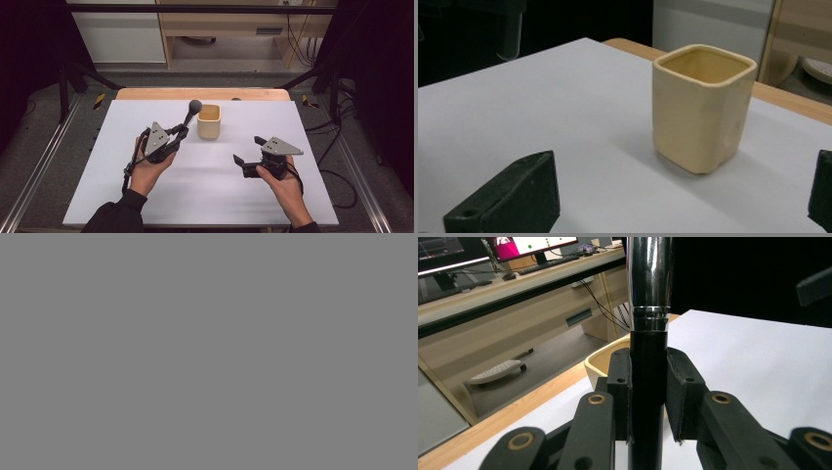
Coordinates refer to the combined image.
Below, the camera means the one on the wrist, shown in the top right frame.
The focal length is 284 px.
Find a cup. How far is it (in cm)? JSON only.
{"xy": [702, 108], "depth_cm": 24.6}
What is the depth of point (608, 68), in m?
0.520
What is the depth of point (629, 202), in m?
0.277
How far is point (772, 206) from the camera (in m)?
0.273
